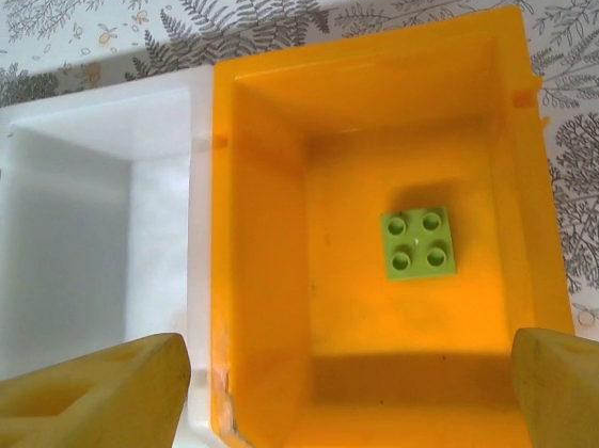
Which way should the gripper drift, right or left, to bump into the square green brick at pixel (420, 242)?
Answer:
Right.
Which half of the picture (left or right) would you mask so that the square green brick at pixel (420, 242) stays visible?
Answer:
Left.
